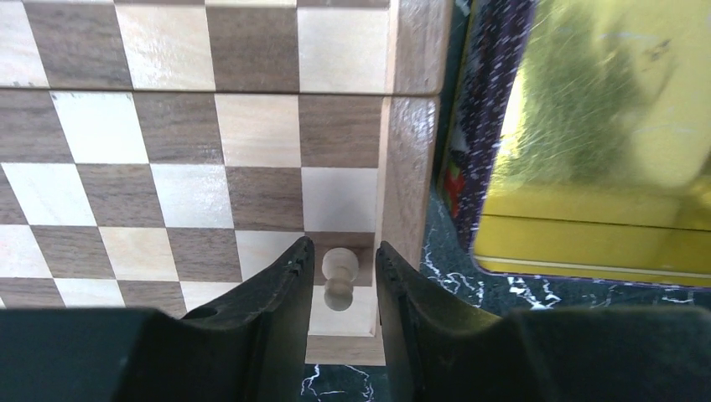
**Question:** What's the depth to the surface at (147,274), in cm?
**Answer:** 17.0

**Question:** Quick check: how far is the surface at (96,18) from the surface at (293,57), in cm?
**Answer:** 6.8

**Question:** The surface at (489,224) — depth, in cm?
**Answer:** 16.9

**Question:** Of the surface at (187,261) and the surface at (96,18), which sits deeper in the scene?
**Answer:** surface at (187,261)

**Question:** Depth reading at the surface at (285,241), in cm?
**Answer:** 16.1

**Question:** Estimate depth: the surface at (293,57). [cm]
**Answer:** 12.6

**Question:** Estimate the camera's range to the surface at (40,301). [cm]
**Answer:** 17.9

